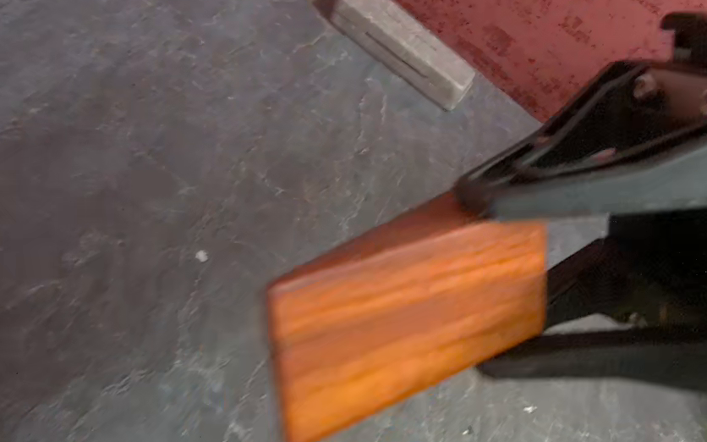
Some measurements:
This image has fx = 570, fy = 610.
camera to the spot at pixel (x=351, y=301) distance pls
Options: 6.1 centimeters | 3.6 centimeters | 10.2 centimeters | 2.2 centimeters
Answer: 10.2 centimeters
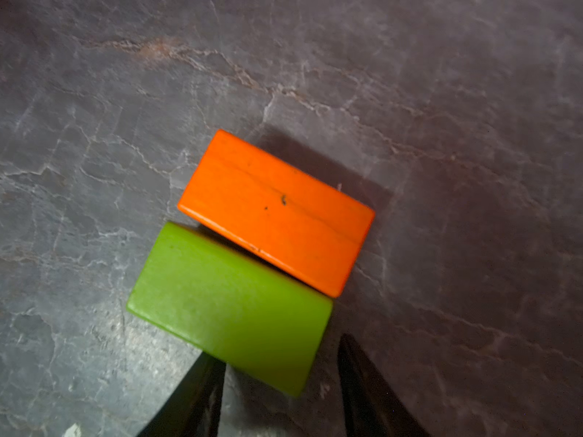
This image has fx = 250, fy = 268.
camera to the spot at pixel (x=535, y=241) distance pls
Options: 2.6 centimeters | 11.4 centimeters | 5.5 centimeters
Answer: 11.4 centimeters
